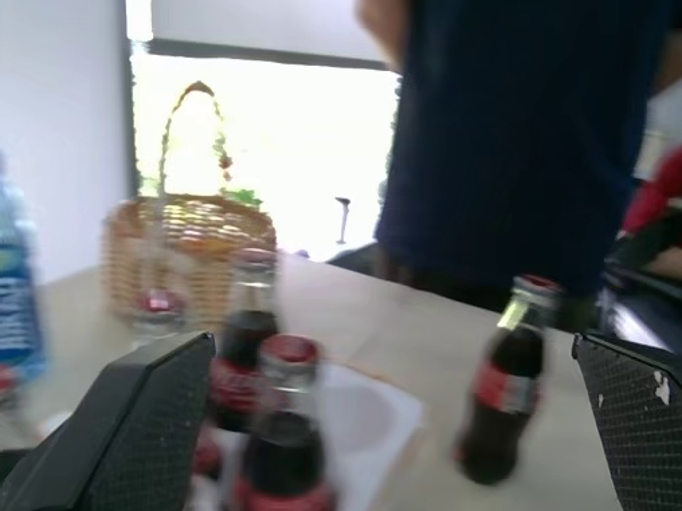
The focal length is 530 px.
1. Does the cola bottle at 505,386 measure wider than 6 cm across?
No.
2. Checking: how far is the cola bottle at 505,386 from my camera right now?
15.3 in.
